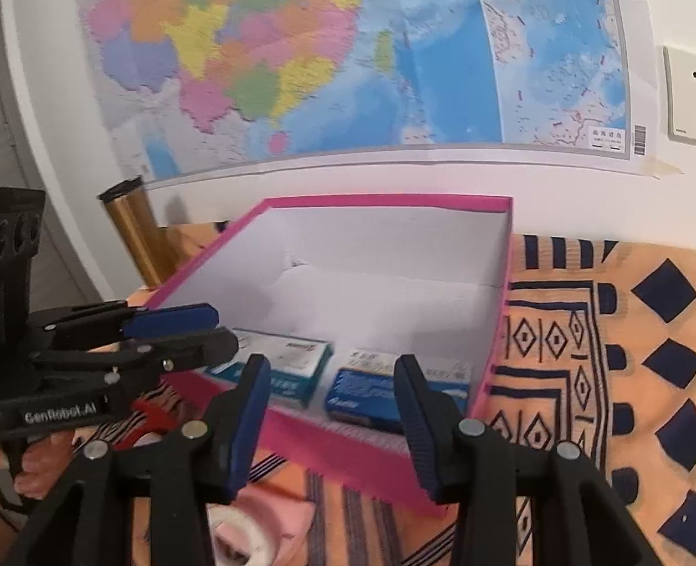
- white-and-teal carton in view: yes
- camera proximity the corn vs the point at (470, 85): can't see any corn
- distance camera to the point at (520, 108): 261 mm
